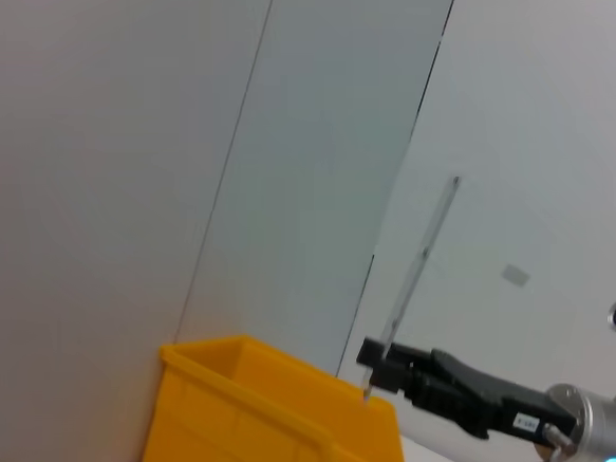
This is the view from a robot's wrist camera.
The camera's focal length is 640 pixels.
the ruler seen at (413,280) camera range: 91.7cm
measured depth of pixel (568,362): 83.7cm
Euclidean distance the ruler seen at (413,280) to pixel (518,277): 14.0cm
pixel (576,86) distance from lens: 85.1cm
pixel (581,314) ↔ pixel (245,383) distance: 44.7cm
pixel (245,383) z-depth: 68.2cm
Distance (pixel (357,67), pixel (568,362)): 46.3cm
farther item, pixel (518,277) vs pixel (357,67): pixel (518,277)
